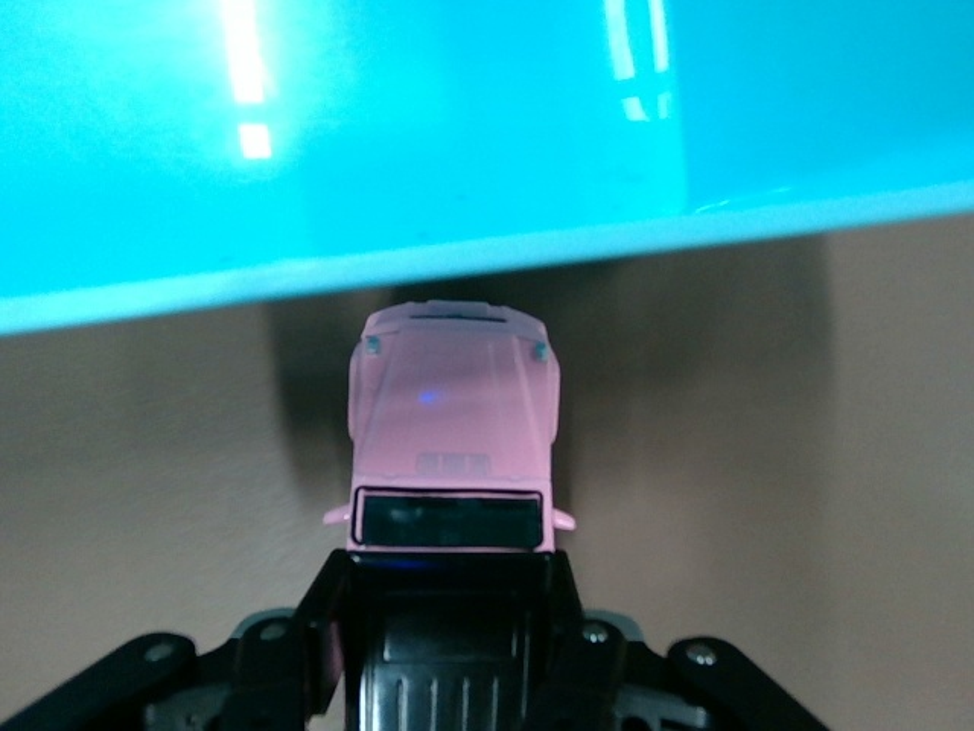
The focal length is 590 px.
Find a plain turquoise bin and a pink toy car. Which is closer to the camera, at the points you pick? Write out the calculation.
Plain turquoise bin: pixel (204, 153), depth ≈ 16.6 cm
Pink toy car: pixel (454, 379), depth ≈ 14.3 cm
Comparison: 14.3 < 16.6
Closer: pink toy car
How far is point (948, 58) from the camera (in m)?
0.112
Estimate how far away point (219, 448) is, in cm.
17.1
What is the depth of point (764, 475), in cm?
18.5
